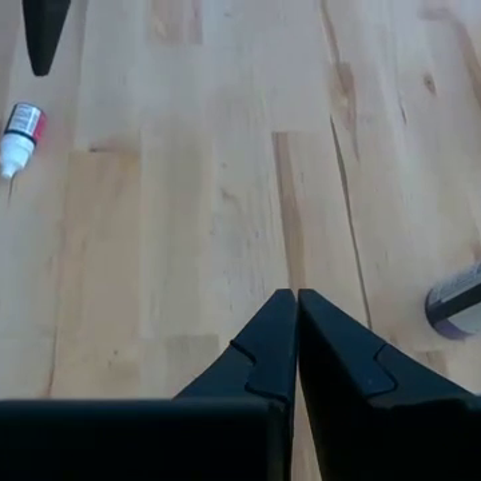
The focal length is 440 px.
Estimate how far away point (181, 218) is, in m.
0.270
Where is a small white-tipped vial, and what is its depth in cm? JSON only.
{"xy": [27, 122], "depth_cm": 26.7}
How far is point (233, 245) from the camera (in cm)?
26.7
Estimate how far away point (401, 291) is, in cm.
26.6
